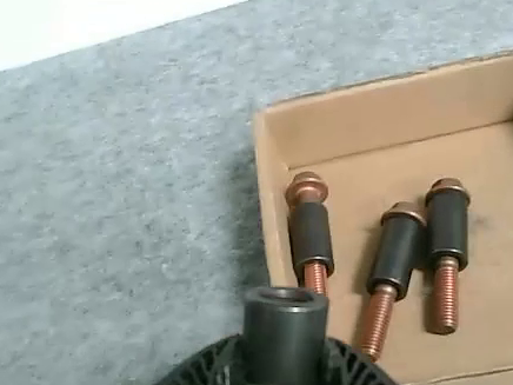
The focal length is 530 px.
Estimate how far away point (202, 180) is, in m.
0.29
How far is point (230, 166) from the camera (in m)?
0.29
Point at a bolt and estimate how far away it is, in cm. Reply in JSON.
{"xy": [448, 199], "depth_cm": 23.6}
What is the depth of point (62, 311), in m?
0.25
